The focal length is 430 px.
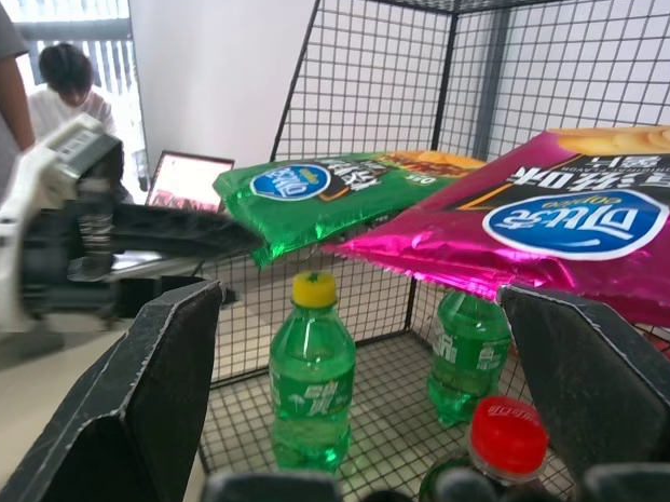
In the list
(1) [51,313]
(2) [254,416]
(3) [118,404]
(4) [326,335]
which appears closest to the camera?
(3) [118,404]

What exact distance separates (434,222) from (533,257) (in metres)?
0.044

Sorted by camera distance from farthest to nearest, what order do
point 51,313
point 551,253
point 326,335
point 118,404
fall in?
point 326,335, point 51,313, point 551,253, point 118,404

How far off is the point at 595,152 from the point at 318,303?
0.170 m

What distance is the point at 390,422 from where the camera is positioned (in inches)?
14.71

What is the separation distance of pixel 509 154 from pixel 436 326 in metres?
0.172

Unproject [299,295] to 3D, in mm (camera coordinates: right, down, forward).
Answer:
(-23, 28, 273)

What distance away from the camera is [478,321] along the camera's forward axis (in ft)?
1.066

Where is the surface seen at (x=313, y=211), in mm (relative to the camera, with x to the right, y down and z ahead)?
(-11, -21, 228)

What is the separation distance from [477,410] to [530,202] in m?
0.094

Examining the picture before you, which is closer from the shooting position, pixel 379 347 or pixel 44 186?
pixel 44 186

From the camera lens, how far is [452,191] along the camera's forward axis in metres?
0.193

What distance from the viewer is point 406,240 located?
0.536ft

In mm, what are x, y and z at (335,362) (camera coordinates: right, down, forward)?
(0, 73, 280)

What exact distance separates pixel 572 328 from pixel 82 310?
184 millimetres

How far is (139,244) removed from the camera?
0.193 meters

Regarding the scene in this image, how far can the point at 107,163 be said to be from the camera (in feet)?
0.660

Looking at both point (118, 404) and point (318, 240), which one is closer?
point (118, 404)

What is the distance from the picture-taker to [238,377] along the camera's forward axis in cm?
41.2

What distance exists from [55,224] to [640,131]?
282 millimetres

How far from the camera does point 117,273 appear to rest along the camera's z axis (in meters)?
0.191

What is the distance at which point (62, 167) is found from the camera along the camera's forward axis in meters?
0.185

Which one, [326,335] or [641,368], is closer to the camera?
[641,368]
